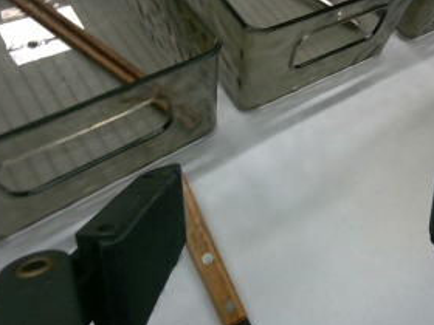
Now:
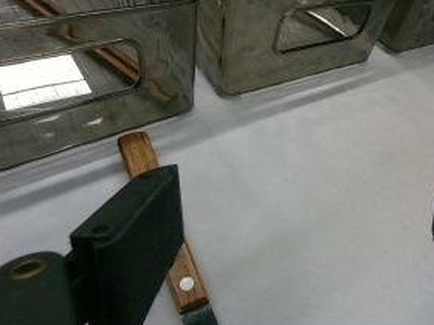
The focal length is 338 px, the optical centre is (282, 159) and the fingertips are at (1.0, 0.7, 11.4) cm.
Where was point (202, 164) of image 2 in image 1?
[229, 186]
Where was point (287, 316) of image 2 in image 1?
[310, 323]
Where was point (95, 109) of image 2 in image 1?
[134, 149]
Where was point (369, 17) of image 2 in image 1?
[384, 19]
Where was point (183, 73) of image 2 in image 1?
[207, 104]
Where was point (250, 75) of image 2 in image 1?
[267, 88]
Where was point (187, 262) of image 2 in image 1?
[227, 285]
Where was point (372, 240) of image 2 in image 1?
[382, 250]
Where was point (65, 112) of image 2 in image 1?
[112, 158]
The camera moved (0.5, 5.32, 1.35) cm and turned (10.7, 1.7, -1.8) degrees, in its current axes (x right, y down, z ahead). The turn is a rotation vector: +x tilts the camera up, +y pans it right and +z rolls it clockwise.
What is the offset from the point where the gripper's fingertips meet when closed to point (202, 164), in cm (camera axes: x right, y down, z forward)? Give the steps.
Match in image 1: (229, 186)
Lens distortion: small
Corrected for the turn = (229, 186) rotated by (-10.7, -1.7, 1.8) degrees = (215, 250)
Parallax in y = 250 - 164 = 86 px
Pixels from centre = 250 - 159 = 91 px
Depth = (focal length * move down - pixels from centre * move ahead) / parallax = (338 * 5.32 - 91 * 1.35) / 86 = (1798.16 - 122.85) / 86 = 1675.31 / 86 = 19.5 cm
Right of the camera = (x - centre x) * depth / focal length = (202 - 282) * 19.5 / 338 = -4.6 cm
Down from the camera = (y - centre y) * depth / focal length = (164 - 159) * 19.5 / 338 = 0.3 cm
Offset = (right, down, depth) - fingertips = (-4.6, 0.3, 19.5) - (1.0, 0.7, 11.4) = (-5.6, -0.4, 8.1) cm
Between the fingers? no
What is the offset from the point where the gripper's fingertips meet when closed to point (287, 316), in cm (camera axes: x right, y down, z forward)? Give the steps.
Match in image 1: (310, 323)
Lens distortion: small
Corrected for the turn = (310, 323) rotated by (-10.7, -1.7, 1.8) degrees = (296, 410)
Parallax in y = 410 - 316 = 94 px
Pixels from centre = 410 - 159 = 251 px
Depth = (focal length * move down - pixels from centre * move ahead) / parallax = (338 * 5.32 - 251 * 1.35) / 94 = (1798.16 - 338.85) / 94 = 1459.31 / 94 = 15.5 cm
Right of the camera = (x - centre x) * depth / focal length = (287 - 282) * 15.5 / 338 = 0.2 cm
Down from the camera = (y - centre y) * depth / focal length = (316 - 159) * 15.5 / 338 = 7.2 cm
Offset = (right, down, depth) - fingertips = (0.2, 7.2, 15.5) - (1.0, 0.7, 11.4) = (-0.8, 6.5, 4.1) cm
Between the fingers? no
